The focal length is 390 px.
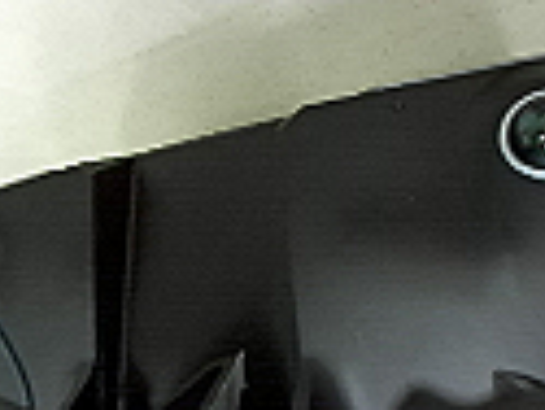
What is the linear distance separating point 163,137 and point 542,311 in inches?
23.64

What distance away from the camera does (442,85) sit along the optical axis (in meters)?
0.25

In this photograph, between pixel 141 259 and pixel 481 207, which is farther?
pixel 141 259

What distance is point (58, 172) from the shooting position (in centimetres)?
40.9

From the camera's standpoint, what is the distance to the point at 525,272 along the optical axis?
223 millimetres

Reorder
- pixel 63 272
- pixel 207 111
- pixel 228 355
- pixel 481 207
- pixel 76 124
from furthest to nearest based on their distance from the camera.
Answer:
pixel 76 124 > pixel 207 111 > pixel 63 272 > pixel 228 355 > pixel 481 207

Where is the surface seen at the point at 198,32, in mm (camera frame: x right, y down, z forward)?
(-118, -279, 651)

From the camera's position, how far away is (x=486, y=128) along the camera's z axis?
23.4cm

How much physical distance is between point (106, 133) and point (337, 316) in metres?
0.61

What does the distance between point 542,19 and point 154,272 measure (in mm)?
531

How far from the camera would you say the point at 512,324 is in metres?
0.23

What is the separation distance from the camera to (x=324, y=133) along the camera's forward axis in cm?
28.1

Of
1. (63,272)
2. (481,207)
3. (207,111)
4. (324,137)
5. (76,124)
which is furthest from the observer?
(76,124)

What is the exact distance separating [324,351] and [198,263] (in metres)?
0.15

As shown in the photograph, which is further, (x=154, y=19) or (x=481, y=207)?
(x=154, y=19)

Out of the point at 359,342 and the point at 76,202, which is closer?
the point at 359,342

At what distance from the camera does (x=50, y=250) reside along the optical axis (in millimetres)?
396

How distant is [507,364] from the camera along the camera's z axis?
225 mm

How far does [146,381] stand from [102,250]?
126 millimetres

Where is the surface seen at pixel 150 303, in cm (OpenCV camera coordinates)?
(-11.4, 9.3, 38.3)

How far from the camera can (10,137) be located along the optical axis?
32.66 inches

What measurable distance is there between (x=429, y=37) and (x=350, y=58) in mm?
108

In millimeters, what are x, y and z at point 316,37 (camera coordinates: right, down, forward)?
(64, -246, 572)
